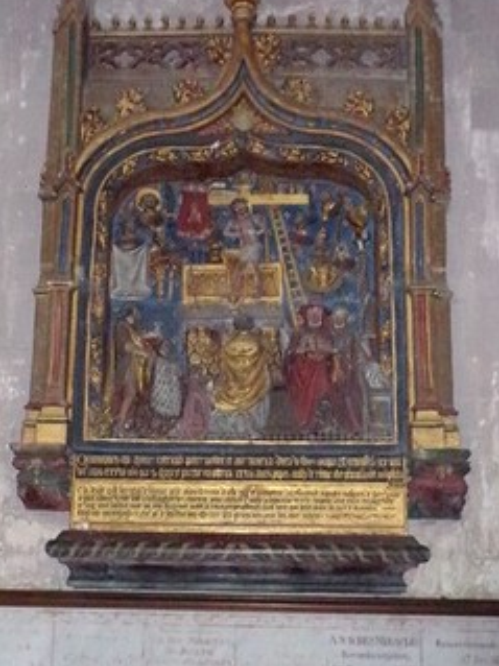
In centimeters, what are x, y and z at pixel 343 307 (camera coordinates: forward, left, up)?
(413, -40, 10)

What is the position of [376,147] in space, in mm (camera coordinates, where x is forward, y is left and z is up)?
(4247, -553, 801)

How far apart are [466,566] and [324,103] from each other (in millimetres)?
2118

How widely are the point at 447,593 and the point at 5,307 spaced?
2222mm

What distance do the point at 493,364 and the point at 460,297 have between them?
0.32m

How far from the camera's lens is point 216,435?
3894 mm

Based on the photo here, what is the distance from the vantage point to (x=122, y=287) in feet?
13.7

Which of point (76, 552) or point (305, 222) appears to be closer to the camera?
point (76, 552)

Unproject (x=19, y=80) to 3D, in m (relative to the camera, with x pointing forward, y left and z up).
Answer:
(4.46, 1.06, 1.15)

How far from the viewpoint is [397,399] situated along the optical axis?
3.90m

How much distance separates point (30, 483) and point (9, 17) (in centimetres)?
224

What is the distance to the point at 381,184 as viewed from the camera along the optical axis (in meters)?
4.22

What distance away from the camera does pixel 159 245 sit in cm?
425

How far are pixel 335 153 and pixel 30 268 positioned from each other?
4.70 ft

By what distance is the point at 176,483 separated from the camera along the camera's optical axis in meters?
3.77

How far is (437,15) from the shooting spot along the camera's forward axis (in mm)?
4469

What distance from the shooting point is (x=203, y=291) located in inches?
164

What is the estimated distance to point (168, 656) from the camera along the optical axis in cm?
357

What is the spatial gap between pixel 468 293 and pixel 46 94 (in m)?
2.11

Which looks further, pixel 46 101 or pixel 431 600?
pixel 46 101
